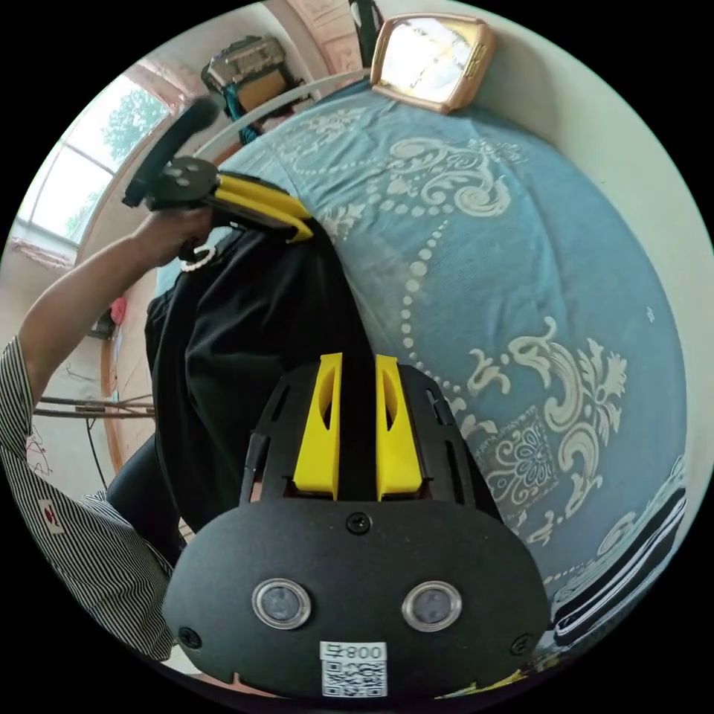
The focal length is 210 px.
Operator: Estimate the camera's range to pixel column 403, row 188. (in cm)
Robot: Roughly 22 cm
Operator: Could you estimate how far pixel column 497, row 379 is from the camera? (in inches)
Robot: Roughly 7 in
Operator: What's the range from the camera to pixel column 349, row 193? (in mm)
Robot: Roughly 243 mm
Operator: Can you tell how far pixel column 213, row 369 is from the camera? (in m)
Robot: Roughly 0.22 m
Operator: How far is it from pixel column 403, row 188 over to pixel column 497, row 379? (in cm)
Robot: Roughly 27 cm
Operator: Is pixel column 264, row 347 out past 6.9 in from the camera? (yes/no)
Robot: Yes
